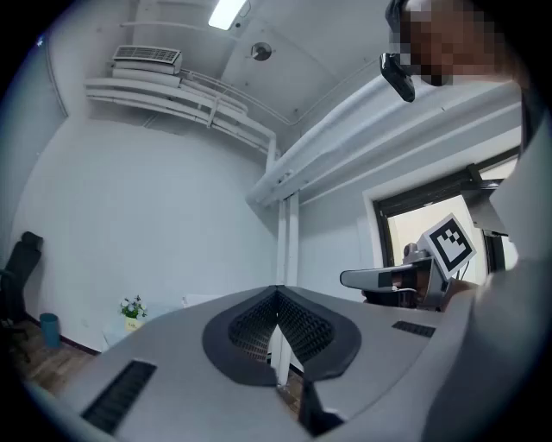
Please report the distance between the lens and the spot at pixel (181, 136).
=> 127.3 centimeters.
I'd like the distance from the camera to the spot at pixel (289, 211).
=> 134.7 centimeters.
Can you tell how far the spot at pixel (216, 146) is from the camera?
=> 154.4 centimeters.
